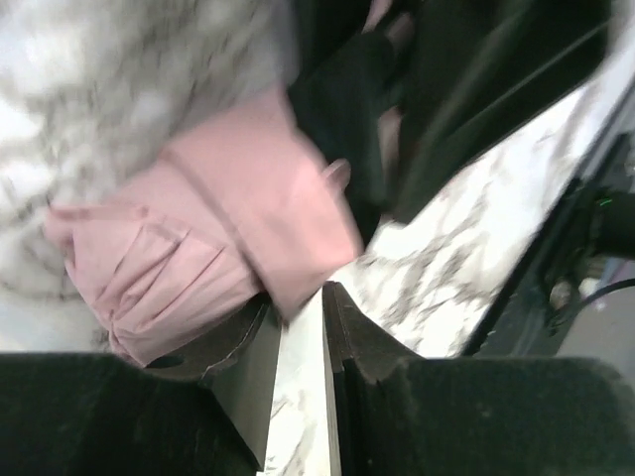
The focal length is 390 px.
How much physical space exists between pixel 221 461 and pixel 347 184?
71 millimetres

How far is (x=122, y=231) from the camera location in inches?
3.57

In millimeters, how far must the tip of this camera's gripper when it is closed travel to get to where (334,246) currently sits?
45

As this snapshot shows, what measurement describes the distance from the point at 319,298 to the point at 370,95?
0.107 meters

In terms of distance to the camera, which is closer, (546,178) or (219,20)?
(219,20)

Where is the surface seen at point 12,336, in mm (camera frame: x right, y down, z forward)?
(-91, 28, 114)

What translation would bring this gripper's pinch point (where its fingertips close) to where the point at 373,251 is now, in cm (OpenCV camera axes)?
(3.4, -1.4, 5.1)

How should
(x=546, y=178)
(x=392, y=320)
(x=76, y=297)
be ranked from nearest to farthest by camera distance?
(x=76, y=297), (x=392, y=320), (x=546, y=178)

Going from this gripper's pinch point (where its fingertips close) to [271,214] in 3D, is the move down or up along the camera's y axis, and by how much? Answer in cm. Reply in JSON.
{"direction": "up", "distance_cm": 2.6}

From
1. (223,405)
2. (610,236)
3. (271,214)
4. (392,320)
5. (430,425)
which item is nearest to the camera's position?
(430,425)

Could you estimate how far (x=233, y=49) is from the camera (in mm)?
138

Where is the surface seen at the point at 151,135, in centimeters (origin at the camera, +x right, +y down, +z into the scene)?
(-5.5, -3.5, 12.7)

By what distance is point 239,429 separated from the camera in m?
0.079

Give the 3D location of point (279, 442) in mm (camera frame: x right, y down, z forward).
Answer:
(-20, 96, 185)

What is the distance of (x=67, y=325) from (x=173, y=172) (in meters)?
0.065

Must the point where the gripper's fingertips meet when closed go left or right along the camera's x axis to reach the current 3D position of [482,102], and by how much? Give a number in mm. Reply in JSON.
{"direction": "right", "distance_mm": 49}

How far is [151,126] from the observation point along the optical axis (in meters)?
0.126

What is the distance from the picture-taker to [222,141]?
0.335ft

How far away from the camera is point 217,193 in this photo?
9.7 cm

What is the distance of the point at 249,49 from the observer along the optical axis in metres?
0.142

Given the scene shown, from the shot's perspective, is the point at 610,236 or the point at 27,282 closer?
the point at 27,282

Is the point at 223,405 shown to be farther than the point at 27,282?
No

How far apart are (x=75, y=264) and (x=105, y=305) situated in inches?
0.46

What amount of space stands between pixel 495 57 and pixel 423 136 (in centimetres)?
2.4

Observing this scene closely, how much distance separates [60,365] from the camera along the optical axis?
33mm

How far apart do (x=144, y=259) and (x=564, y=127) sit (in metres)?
0.335

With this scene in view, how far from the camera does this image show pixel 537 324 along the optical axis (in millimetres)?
336
